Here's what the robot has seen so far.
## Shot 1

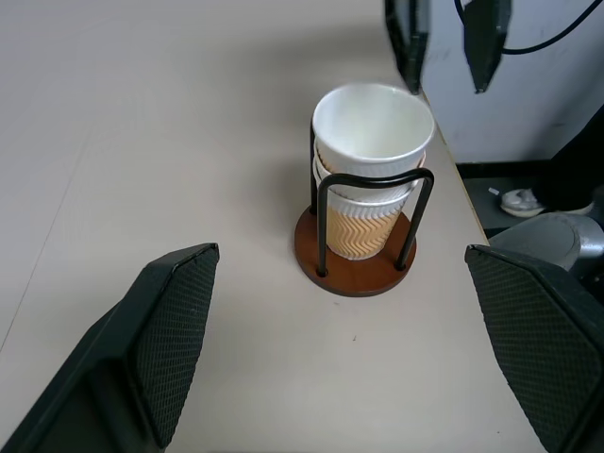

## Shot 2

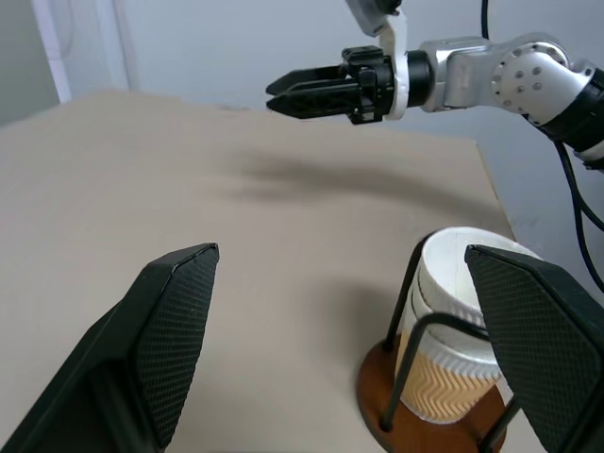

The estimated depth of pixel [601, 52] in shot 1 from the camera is 853 mm.
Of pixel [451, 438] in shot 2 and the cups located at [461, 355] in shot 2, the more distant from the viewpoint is pixel [451, 438] in shot 2.
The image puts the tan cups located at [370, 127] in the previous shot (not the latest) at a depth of 259 mm.
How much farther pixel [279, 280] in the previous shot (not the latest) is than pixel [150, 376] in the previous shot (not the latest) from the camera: 245 mm.
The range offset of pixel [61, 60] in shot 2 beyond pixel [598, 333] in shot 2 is 886 mm.
